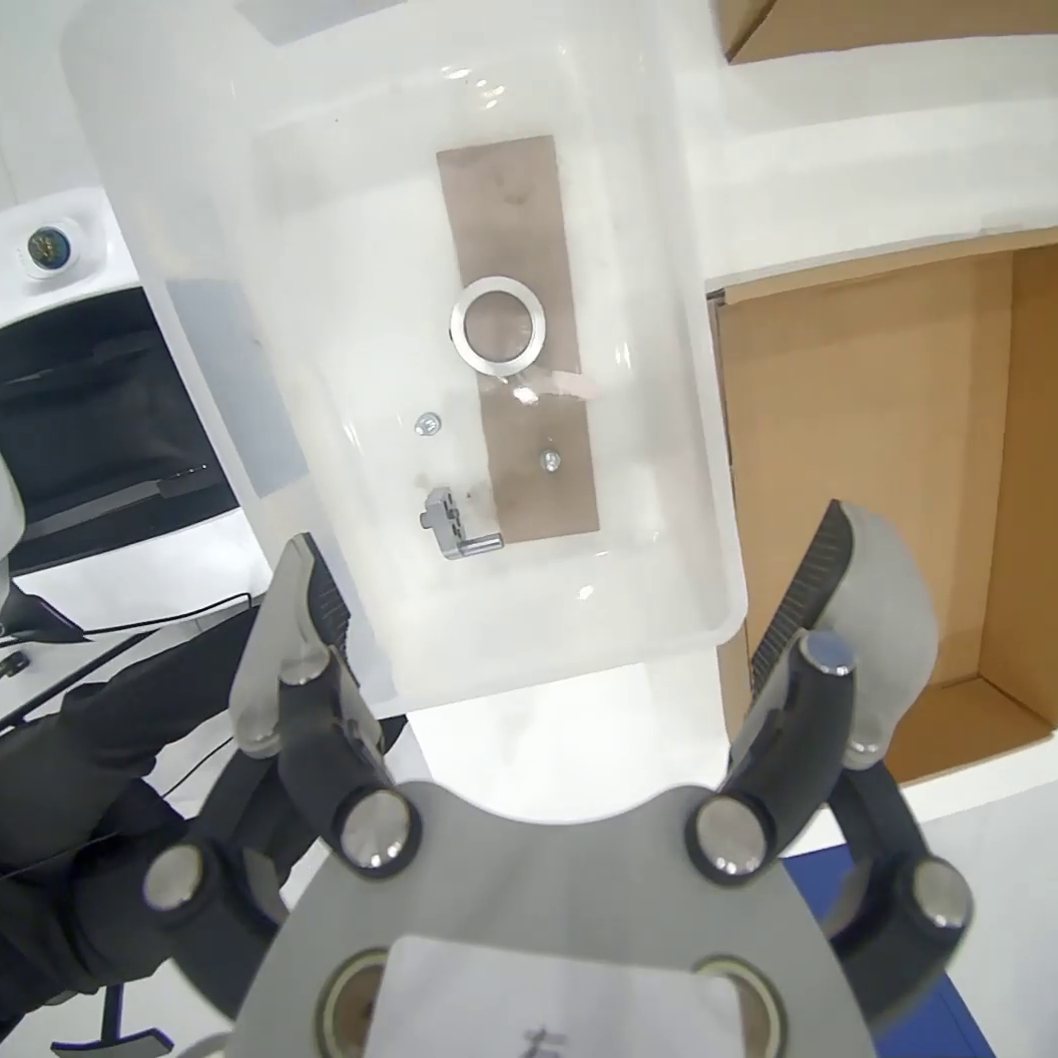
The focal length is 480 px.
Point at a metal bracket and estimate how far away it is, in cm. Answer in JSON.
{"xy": [455, 526], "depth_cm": 28.3}
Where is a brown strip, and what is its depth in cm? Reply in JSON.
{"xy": [518, 250], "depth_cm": 24.9}
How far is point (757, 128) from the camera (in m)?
0.236
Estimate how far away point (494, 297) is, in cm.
25.3
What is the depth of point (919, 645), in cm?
8.3
